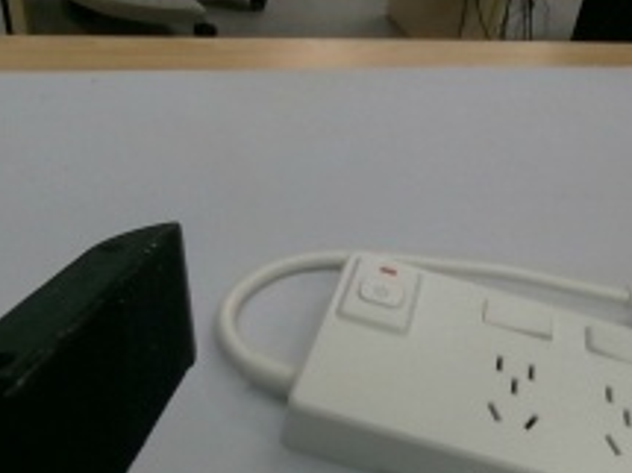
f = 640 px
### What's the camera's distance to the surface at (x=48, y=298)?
3.1 in

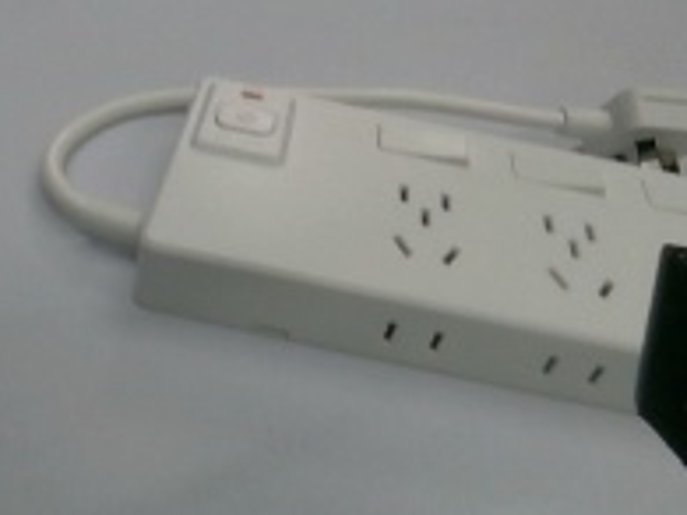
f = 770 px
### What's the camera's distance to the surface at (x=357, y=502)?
7.3 in

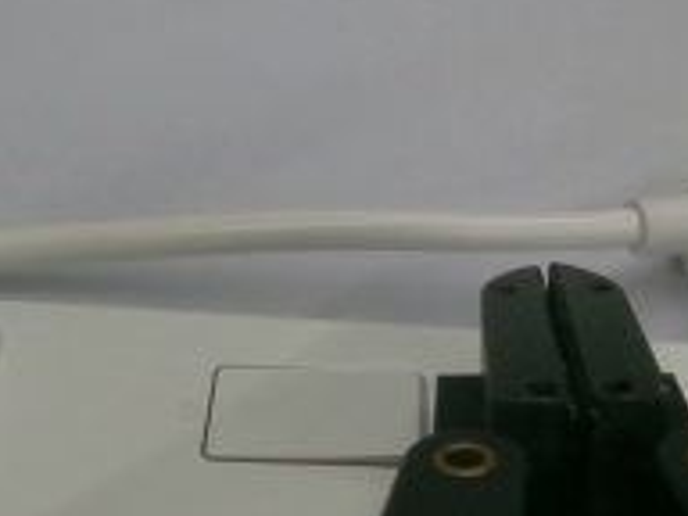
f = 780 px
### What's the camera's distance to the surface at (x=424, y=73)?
7.3 in

